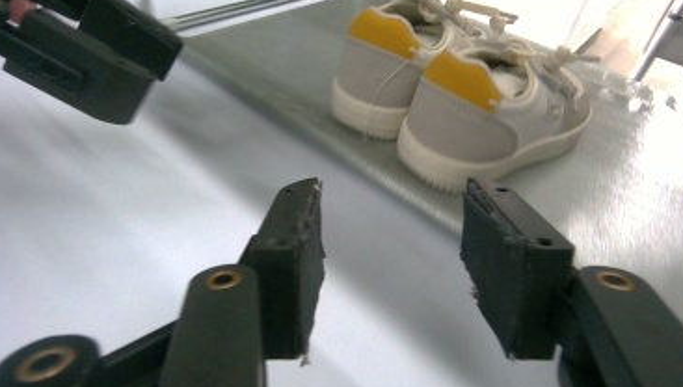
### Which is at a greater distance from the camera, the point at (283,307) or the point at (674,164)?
The point at (674,164)

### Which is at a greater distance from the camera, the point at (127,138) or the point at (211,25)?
The point at (211,25)

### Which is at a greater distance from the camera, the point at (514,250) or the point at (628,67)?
The point at (628,67)

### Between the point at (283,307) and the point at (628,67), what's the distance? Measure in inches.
Roughly 90.2 in

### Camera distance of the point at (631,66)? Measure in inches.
Roughly 72.0 in

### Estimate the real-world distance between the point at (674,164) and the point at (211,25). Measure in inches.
Roughly 14.5 in

